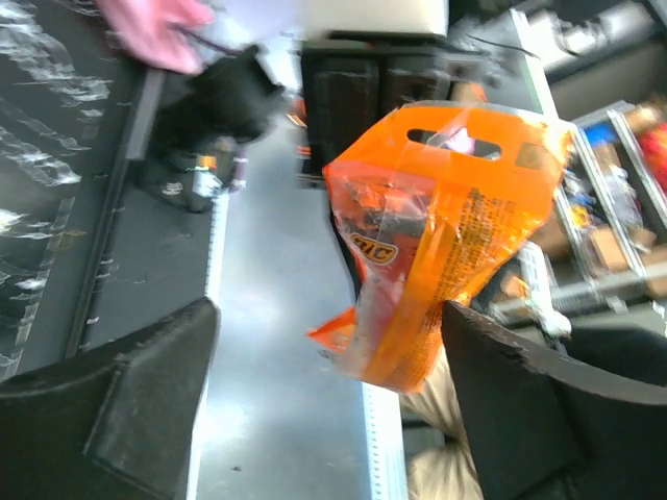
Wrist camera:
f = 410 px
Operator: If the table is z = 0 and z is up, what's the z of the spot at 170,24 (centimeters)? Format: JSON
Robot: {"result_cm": 4.5}
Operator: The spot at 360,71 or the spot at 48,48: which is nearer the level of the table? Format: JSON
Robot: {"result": "spot at 48,48"}
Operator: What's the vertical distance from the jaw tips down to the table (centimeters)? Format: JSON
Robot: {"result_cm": 27.6}
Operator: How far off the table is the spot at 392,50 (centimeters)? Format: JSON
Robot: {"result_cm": 32.1}
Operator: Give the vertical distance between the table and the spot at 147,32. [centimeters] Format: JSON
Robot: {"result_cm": 2.2}
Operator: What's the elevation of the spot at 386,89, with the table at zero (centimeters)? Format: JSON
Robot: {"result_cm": 31.4}
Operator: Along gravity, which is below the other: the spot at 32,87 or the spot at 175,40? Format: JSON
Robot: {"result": "spot at 32,87"}
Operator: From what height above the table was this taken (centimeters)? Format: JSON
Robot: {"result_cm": 35.5}
